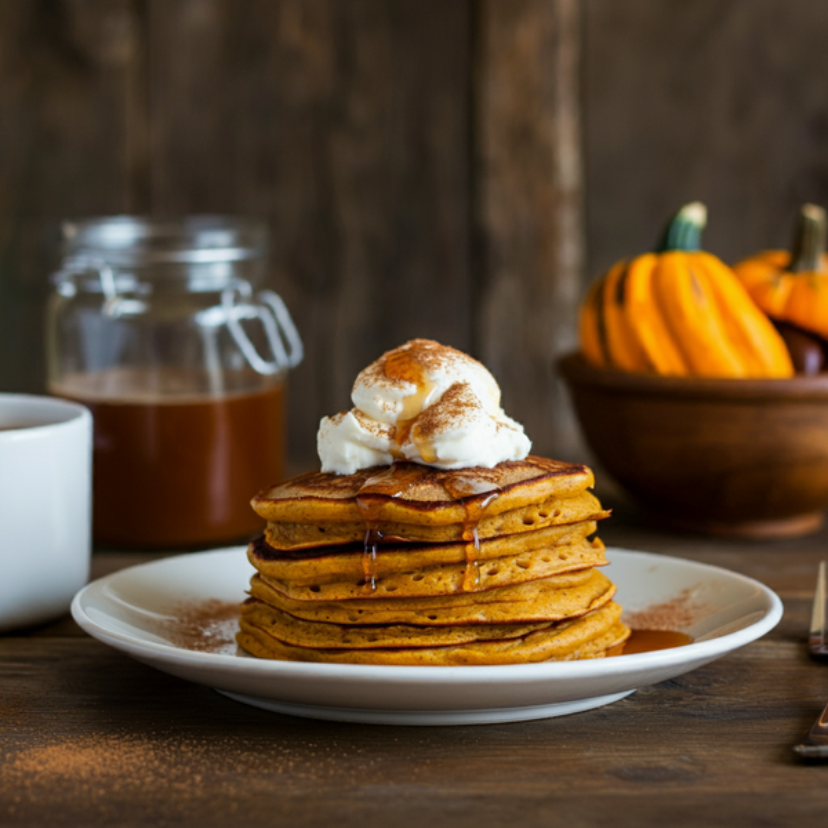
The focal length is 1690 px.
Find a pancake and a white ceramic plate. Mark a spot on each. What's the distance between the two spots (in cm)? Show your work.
Pancake: at (475, 652), depth ≈ 49.3 cm
White ceramic plate: at (425, 692), depth ≈ 46.1 cm
Offset across the image ≈ 1.6 cm
Depth offset = 49.3 − 46.1 = 3.2 cm
Total distance = √(offset across the image² + depth offset²) = √(1.6² + 3.2²) = 3.6 cm
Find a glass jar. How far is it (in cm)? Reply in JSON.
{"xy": [171, 374], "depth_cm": 72.1}
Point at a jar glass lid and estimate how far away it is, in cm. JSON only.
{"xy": [166, 239], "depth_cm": 72.9}
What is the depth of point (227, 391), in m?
0.718
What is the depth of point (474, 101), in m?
0.980
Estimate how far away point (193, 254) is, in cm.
72.2
